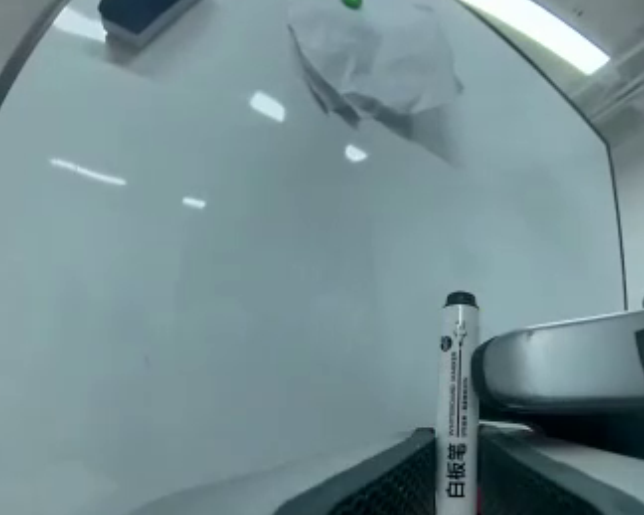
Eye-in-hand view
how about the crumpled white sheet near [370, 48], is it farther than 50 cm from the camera Nope
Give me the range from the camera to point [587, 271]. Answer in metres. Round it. Roughly 0.47 m from the viewpoint.
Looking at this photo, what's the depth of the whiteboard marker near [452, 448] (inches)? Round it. It's 4 in away.
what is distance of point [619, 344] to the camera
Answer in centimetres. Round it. Depth: 6 cm.
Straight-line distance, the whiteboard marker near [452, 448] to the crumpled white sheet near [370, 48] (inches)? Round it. Around 16 in, point to point.
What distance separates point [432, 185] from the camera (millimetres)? Maybe 354 mm.
